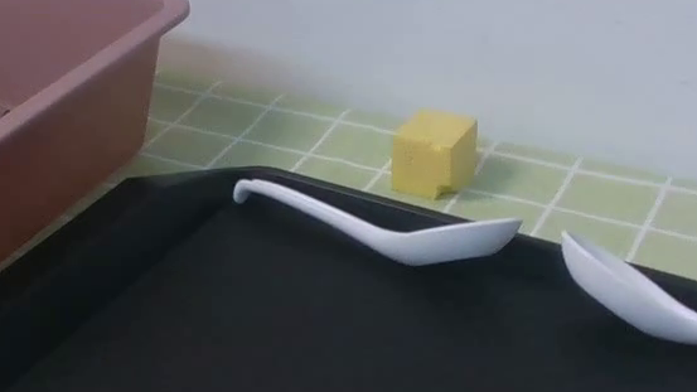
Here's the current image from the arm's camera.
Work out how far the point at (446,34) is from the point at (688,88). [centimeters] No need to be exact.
13 cm.
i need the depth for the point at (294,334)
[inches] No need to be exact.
21 in.
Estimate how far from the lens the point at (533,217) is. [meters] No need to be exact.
0.62 m.
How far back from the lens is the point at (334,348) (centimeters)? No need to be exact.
52 cm.
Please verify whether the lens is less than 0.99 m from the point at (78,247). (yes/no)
Yes.
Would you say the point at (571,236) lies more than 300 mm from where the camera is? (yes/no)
Yes.
